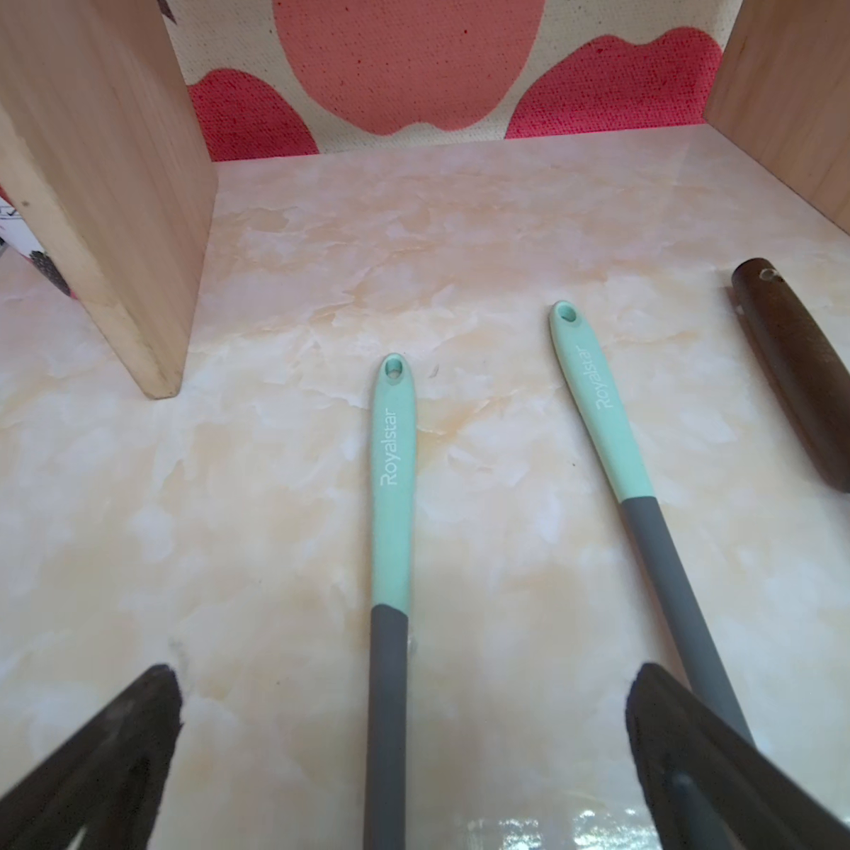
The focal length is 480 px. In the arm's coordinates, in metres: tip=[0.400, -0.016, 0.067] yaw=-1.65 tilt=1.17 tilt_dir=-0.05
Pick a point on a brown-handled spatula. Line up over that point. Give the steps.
Brown-handled spatula: pixel (848, 440)
Going straight down, the gripper lands at: (419, 735)
Error right in the image ≈ 0.158 m
Error up in the image ≈ 0.082 m
Image right, in the arm's axes = (cos(yaw), sin(yaw)) = (cos(-1.65), sin(-1.65)) = (-0.079, -0.997)
Image up, in the arm's axes = (-sin(yaw), cos(yaw)) = (0.997, -0.079)
Move = error right × image right + error up × image up = 0.158 × (-0.079, -0.997) + 0.082 × (0.997, -0.079) = (0.069, -0.164) m
New position = tip + move = (0.400, -0.016) + (0.069, -0.164) = (0.469, -0.180) m
Distance to move = √(0.069² + (-0.164)²) = 0.178 m
Lined up before moving (within 0.02 m)? 0.178 ≥ 0.02, so no
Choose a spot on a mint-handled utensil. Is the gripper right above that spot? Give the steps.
Mint-handled utensil: pixel (395, 391)
Going straight down, the gripper lands at: (419, 735)
Error right in the image ≈ -0.008 m
Error up in the image ≈ 0.116 m
Image right, in the arm's axes = (cos(yaw), sin(yaw)) = (cos(-1.65), sin(-1.65)) = (-0.079, -0.997)
Image up, in the arm's axes = (-sin(yaw), cos(yaw)) = (0.997, -0.079)
Move = error right × image right + error up × image up = -0.008 × (-0.079, -0.997) + 0.116 × (0.997, -0.079) = (0.116, -0.001) m
New position = tip + move = (0.400, -0.016) + (0.116, -0.001) = (0.516, -0.017) m
Distance to move = √(0.116² + (-0.001)²) = 0.116 m
Lined up (within 0.02 m)? 0.116 ≥ 0.02, so no
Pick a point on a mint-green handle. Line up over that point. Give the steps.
Mint-green handle: pixel (584, 364)
Going straight down, the gripper lands at: (419, 735)
Error right in the image ≈ 0.074 m
Error up in the image ≈ 0.127 m
Image right, in the arm's axes = (cos(yaw), sin(yaw)) = (cos(-1.65), sin(-1.65)) = (-0.079, -0.997)
Image up, in the arm's axes = (-sin(yaw), cos(yaw)) = (0.997, -0.079)
Move = error right × image right + error up × image up = 0.074 × (-0.079, -0.997) + 0.127 × (0.997, -0.079) = (0.121, -0.084) m
New position = tip + move = (0.400, -0.016) + (0.121, -0.084) = (0.521, -0.100) m
Distance to move = √(0.121² + (-0.084)²) = 0.147 m
Lined up before moving (within 0.02 m)? 0.147 ≥ 0.02, so no
